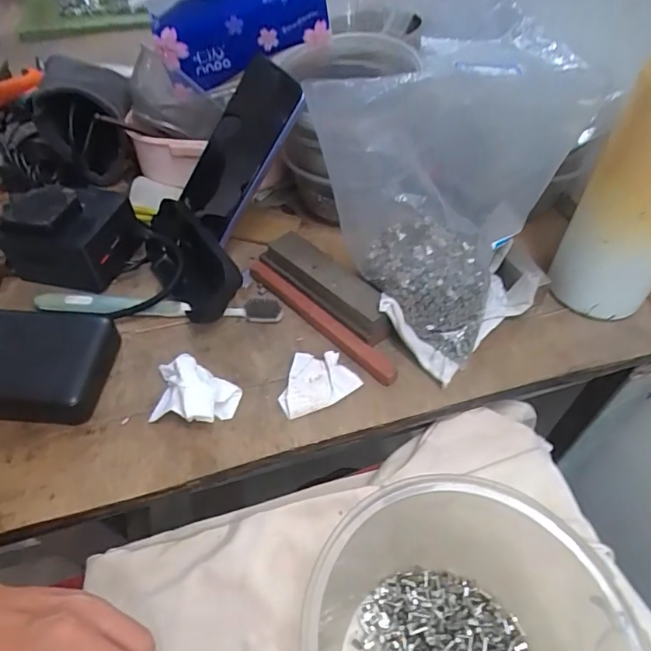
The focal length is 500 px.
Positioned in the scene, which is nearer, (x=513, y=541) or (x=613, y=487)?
(x=513, y=541)

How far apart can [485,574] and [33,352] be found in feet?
1.01

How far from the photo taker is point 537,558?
293mm

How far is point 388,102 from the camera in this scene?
29.2cm

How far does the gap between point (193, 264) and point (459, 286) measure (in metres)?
0.20

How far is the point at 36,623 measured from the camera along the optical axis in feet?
0.68

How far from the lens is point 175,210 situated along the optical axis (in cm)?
38.7

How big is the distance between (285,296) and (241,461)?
0.13m

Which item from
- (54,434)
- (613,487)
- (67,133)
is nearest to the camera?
(54,434)

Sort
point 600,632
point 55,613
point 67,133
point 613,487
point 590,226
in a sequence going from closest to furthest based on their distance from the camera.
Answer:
point 55,613
point 600,632
point 590,226
point 67,133
point 613,487

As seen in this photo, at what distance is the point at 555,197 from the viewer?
1.498 feet

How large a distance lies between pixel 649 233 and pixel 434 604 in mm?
262

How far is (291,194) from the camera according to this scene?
46.6 centimetres

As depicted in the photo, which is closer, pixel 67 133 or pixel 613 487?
pixel 67 133

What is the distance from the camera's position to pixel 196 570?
0.926 feet

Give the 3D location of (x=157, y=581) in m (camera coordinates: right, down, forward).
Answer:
(-0.095, 0.145, 0.282)

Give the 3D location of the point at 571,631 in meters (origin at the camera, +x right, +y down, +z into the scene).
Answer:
(0.134, 0.167, 0.272)

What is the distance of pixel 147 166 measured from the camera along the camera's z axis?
1.478 feet

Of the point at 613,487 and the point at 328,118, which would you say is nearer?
the point at 328,118

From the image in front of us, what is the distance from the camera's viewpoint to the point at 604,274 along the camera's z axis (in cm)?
35.0

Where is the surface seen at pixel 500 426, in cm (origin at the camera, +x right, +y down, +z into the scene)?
(12.5, 7.2, 35.6)

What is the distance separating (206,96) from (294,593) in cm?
38.0

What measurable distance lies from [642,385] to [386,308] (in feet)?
0.72
